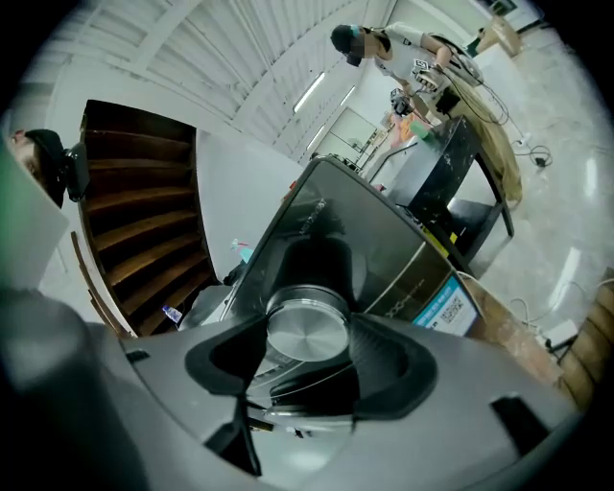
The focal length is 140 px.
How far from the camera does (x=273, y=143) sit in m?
3.52

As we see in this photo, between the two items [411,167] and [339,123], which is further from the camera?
[339,123]

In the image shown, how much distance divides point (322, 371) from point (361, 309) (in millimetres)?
86

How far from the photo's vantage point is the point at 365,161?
20.181ft

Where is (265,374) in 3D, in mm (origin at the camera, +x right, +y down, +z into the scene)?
(-44, 142, 121)

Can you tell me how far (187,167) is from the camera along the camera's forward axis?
1.29m

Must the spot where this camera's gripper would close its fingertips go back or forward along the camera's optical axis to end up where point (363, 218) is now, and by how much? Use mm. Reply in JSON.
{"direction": "back", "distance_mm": 20}

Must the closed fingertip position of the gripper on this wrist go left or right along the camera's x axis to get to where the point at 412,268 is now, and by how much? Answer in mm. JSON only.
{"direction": "right", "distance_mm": 82}

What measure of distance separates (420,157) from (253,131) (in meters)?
3.17

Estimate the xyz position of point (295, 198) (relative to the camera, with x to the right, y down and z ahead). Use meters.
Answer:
(-0.007, -0.028, 0.089)

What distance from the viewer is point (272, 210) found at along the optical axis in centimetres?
160.6

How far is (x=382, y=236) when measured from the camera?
8.8 cm

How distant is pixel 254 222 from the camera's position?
1.63m

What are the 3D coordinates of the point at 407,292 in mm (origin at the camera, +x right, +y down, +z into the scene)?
(76, 39, 94)

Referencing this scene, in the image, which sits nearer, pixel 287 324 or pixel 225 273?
pixel 287 324

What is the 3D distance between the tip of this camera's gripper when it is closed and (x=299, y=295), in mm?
25

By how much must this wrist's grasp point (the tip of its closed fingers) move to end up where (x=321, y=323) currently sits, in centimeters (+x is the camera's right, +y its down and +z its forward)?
(1.7, -0.2, -2.3)

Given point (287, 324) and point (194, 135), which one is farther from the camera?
point (194, 135)

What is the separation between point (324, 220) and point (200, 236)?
2.03 meters

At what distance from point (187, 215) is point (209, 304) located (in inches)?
51.23

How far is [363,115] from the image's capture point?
5.26m

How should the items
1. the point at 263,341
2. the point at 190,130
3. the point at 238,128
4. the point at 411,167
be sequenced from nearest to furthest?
the point at 263,341, the point at 411,167, the point at 190,130, the point at 238,128

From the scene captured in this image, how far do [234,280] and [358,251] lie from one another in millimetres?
1311

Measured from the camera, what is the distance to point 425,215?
433mm

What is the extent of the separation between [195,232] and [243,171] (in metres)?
0.97

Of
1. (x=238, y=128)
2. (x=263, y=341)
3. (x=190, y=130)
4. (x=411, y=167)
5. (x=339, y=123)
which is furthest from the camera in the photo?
(x=339, y=123)

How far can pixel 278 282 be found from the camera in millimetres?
105
